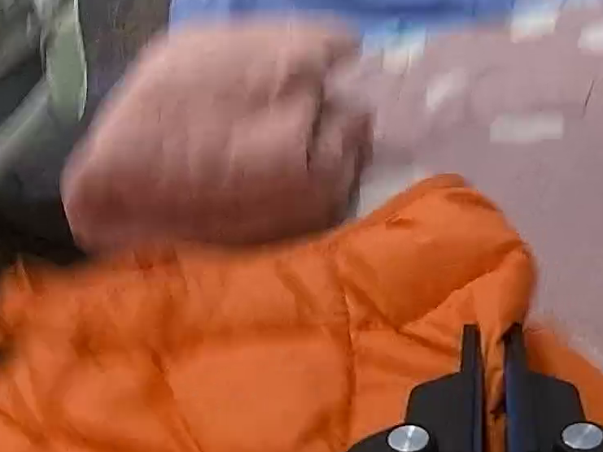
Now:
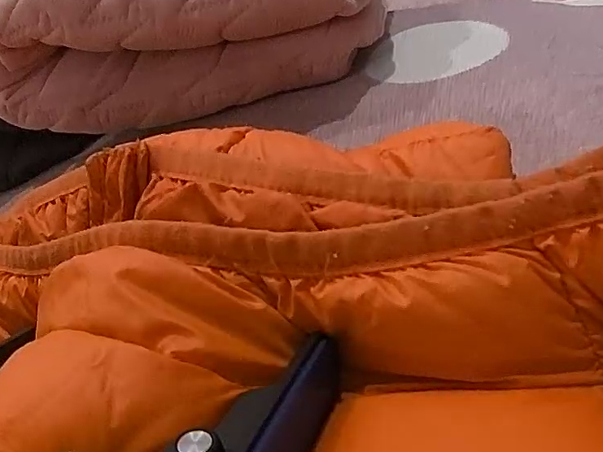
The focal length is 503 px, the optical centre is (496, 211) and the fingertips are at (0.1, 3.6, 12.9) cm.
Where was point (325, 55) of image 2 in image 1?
[310, 210]
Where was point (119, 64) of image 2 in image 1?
[168, 219]
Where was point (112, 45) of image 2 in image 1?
[162, 210]
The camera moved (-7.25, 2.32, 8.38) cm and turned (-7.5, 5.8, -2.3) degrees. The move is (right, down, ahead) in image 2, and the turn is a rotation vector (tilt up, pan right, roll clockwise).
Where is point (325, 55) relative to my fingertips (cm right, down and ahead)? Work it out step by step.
Match in image 1: (310, 210)
Lens distortion: too large to triangulate
Depth by eye ≈ 19.8 cm
Right of the camera ≈ -7.3 cm
Down from the camera ≈ -6.7 cm
From the fingertips = (right, down, depth) − fingertips = (-7.3, -6.7, 19.8) − (0.1, 3.6, 12.9) = (-7.4, -10.3, 6.9) cm
If I closed now, would that point be between the fingertips? no
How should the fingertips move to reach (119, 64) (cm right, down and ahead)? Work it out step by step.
Match in image 1: (168, 219)
Lens distortion: too large to triangulate
Depth by eye ≈ 17.0 cm
Right of the camera ≈ -16.9 cm
Down from the camera ≈ -6.6 cm
From the fingertips = (right, down, depth) − fingertips = (-16.9, -6.6, 17.0) − (0.1, 3.6, 12.9) = (-17.0, -10.2, 4.1) cm
If I closed now, would that point be between the fingertips? no
